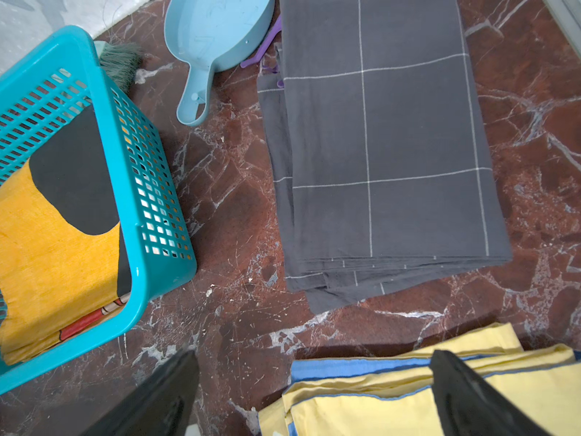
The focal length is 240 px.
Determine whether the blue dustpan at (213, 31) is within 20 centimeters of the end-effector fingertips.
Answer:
No.
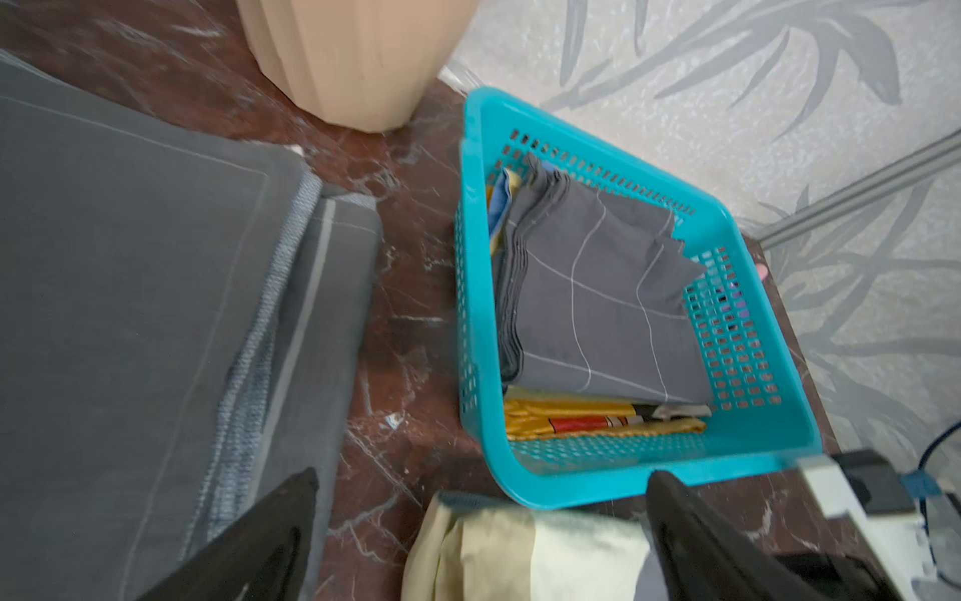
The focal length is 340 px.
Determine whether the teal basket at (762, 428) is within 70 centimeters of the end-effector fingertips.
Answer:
Yes.
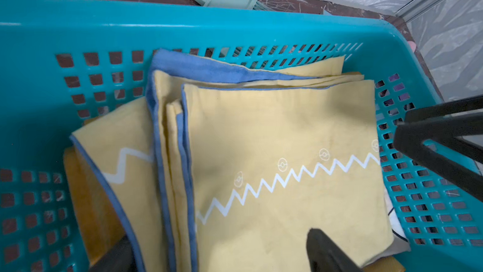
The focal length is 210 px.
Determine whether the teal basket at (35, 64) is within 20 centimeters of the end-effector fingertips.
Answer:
Yes.
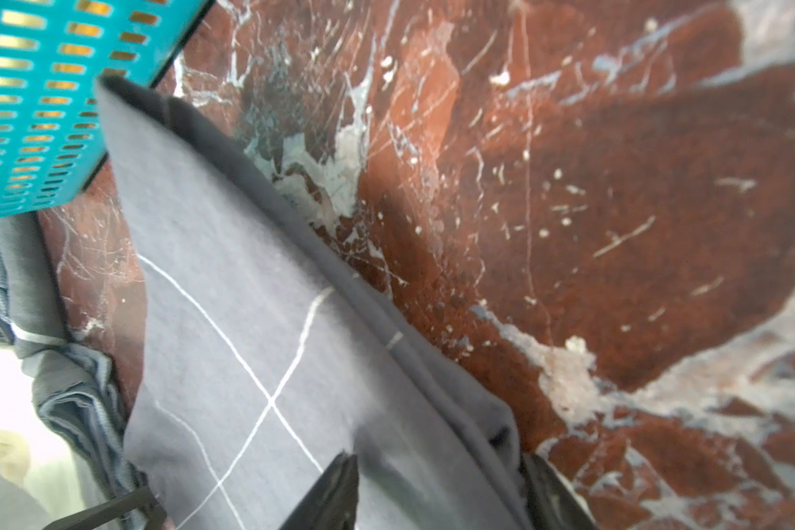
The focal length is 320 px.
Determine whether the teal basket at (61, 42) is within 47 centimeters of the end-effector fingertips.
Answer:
Yes.
